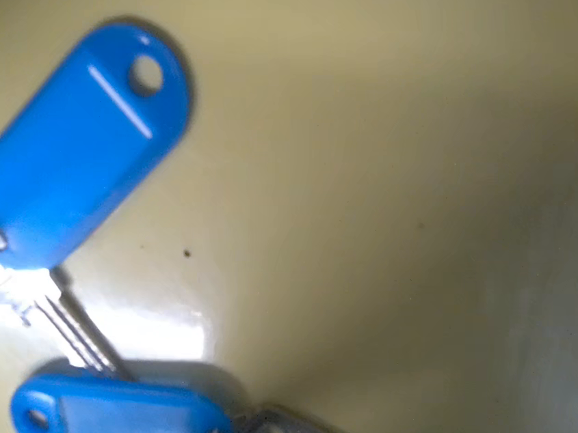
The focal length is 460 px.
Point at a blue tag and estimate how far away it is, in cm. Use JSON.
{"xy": [93, 132], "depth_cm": 8.2}
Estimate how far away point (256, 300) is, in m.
0.09
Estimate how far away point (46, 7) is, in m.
0.08
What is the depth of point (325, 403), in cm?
9.5
